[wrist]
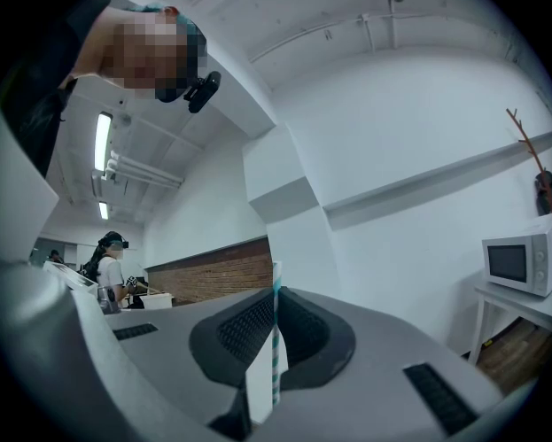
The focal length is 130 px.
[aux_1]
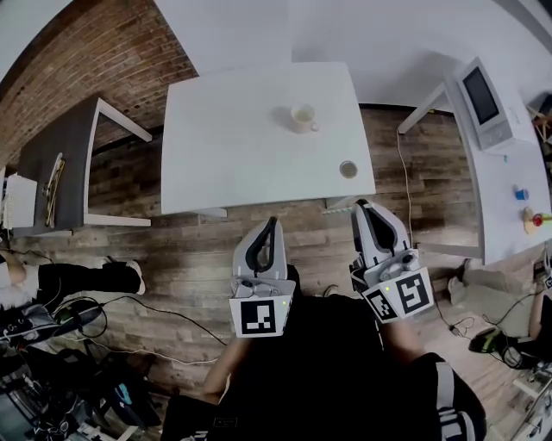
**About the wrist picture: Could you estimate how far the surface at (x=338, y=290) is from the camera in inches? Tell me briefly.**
It's roughly 25.0 inches from the lens.

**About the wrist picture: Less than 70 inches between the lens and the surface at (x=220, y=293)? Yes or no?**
Yes

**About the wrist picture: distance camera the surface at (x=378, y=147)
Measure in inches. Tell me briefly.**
Maybe 25.6 inches.

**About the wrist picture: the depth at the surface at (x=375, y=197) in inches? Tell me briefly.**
29.8 inches or so.

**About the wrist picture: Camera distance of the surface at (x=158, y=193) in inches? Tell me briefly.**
Estimated at 102.4 inches.

